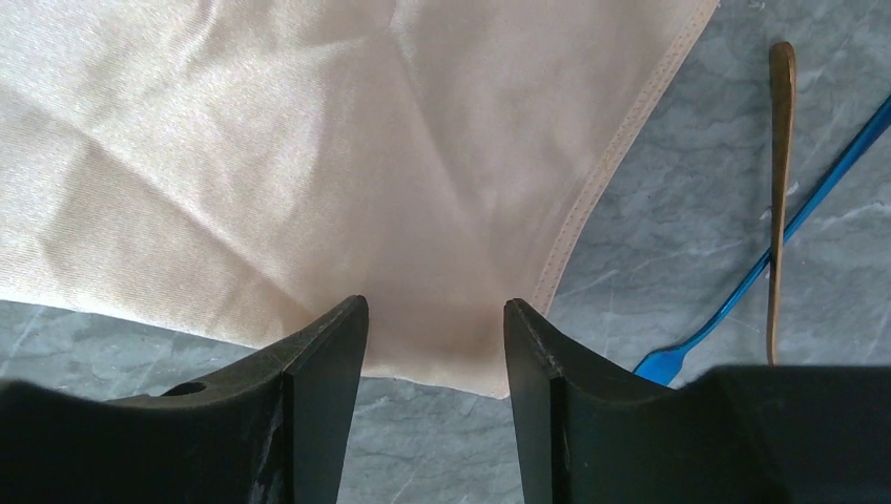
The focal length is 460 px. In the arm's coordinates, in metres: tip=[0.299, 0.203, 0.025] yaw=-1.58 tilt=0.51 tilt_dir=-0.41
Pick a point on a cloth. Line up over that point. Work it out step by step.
Cloth: at (276, 156)
Going straight down, the gripper lands at: (428, 284)
Offset right in the picture ≈ -0.044 m
Offset up in the picture ≈ 0.049 m
Picture right, in the arm's axes = (cos(yaw), sin(yaw)) = (cos(-1.58), sin(-1.58)) = (-0.009, -1.000)
Picture up, in the arm's axes = (-sin(yaw), cos(yaw)) = (1.000, -0.009)
Move = offset right · picture right + offset up · picture up = -0.044 · (-0.009, -1.000) + 0.049 · (1.000, -0.009) = (0.049, 0.044) m
Target = tip + move = (0.299, 0.203) + (0.049, 0.044) = (0.348, 0.247) m
Distance to move = √(0.049² + 0.044²) = 0.066 m
Already lined up (within 0.02 m)? 0.066 ≥ 0.02, so no
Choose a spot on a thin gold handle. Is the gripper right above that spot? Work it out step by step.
Thin gold handle: at (781, 49)
Going straight down, the gripper lands at: (428, 284)
Offset right in the picture ≈ 0.125 m
Offset up in the picture ≈ 0.078 m
Picture right, in the arm's axes = (cos(yaw), sin(yaw)) = (cos(-1.58), sin(-1.58)) = (-0.009, -1.000)
Picture up, in the arm's axes = (-sin(yaw), cos(yaw)) = (1.000, -0.009)
Move = offset right · picture right + offset up · picture up = 0.125 · (-0.009, -1.000) + 0.078 · (1.000, -0.009) = (0.077, -0.126) m
Target = tip + move = (0.299, 0.203) + (0.077, -0.126) = (0.376, 0.077) m
Distance to move = √(0.077² + (-0.126)²) = 0.148 m
Lined up (within 0.02 m)? 0.148 ≥ 0.02, so no
